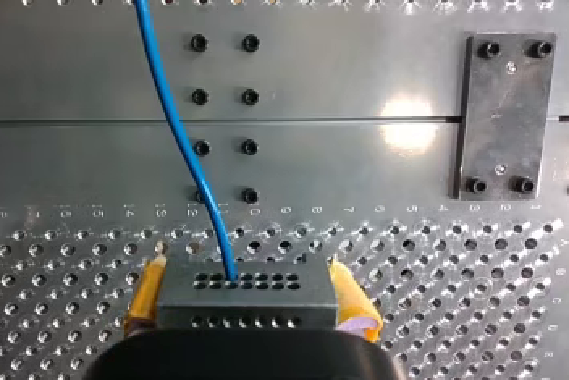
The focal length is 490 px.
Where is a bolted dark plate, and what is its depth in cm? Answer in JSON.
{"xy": [503, 117], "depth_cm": 29.5}
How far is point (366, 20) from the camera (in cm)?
28.7
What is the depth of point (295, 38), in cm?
28.8
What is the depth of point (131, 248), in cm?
31.7
